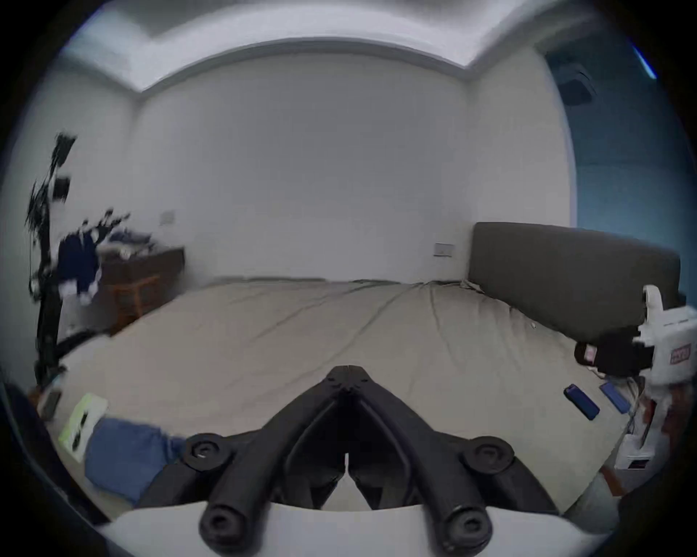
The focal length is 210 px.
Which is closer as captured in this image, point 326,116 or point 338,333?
point 338,333

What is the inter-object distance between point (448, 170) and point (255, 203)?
1.415 m

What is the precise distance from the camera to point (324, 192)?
1.287 m

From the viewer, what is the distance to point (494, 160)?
3.750ft

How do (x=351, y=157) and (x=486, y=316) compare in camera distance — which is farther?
(x=351, y=157)

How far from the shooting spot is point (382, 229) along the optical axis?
138.1cm

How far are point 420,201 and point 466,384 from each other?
1.246m

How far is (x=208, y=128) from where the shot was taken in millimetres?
1052

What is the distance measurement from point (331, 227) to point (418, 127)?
3.301ft

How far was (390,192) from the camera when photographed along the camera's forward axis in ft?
4.326

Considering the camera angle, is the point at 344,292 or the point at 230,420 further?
the point at 344,292

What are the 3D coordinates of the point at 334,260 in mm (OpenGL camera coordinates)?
(-102, 132, -1408)

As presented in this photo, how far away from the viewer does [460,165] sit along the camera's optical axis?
1.282 m

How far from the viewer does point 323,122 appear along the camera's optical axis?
114.9cm

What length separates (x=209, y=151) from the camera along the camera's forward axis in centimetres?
111.1

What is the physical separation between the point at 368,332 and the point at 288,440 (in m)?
0.700

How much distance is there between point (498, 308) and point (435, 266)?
24.28 inches

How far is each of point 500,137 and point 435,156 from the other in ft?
1.843

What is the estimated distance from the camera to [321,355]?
58.4cm

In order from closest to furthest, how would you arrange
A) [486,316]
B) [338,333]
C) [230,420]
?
[230,420] < [338,333] < [486,316]

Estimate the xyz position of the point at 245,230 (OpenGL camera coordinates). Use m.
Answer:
(-0.724, 0.340, -1.301)

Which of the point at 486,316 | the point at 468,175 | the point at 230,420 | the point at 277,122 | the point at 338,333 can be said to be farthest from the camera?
the point at 468,175

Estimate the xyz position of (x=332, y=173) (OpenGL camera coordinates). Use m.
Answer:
(-0.111, 0.704, -1.258)
